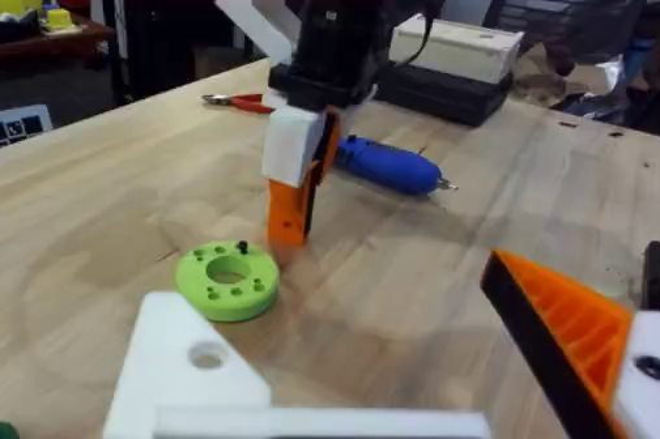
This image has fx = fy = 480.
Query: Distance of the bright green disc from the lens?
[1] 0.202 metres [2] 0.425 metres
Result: [2] 0.425 metres
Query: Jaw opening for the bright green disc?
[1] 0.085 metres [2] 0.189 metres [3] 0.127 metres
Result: [1] 0.085 metres
